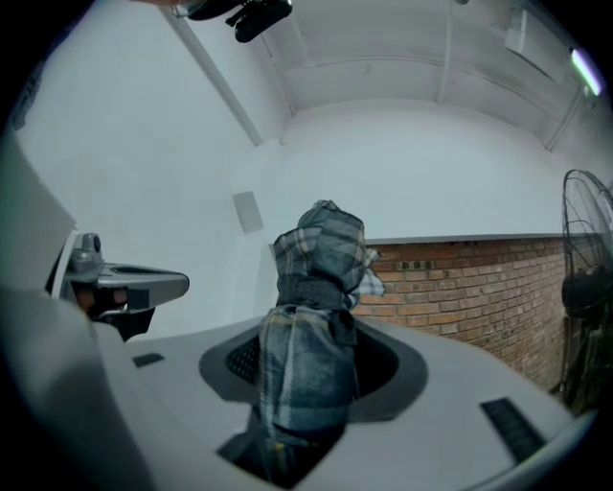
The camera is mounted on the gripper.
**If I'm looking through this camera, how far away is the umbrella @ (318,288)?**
89 millimeters

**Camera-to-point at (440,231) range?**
570 millimeters

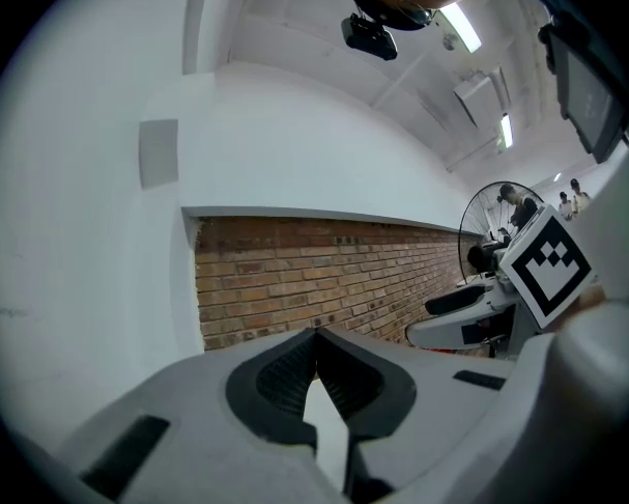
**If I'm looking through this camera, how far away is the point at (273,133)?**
720 millimeters

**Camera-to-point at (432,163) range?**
1965 millimeters

